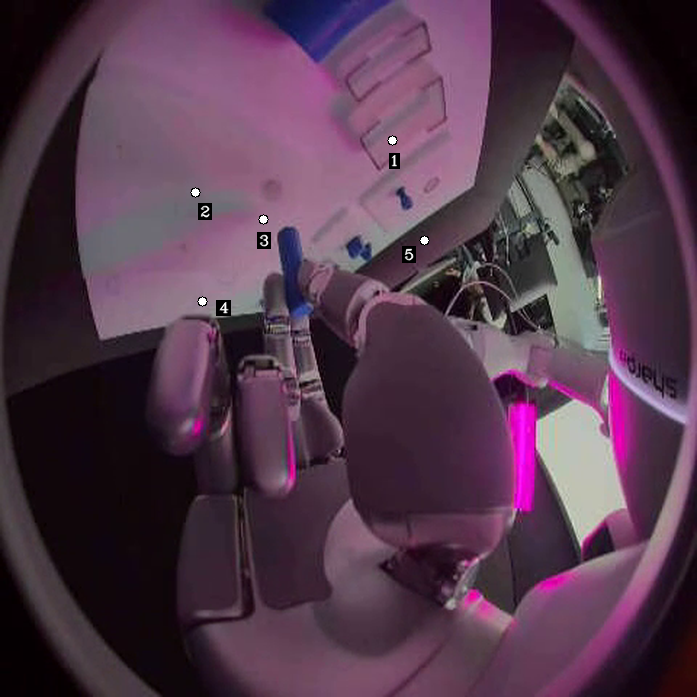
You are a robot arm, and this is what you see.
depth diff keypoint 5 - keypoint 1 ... 28.2 cm
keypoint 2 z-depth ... 9.3 cm
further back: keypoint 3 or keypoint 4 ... Keypoint 4
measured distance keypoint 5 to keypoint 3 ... 37.0 cm
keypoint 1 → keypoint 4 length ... 24.6 cm
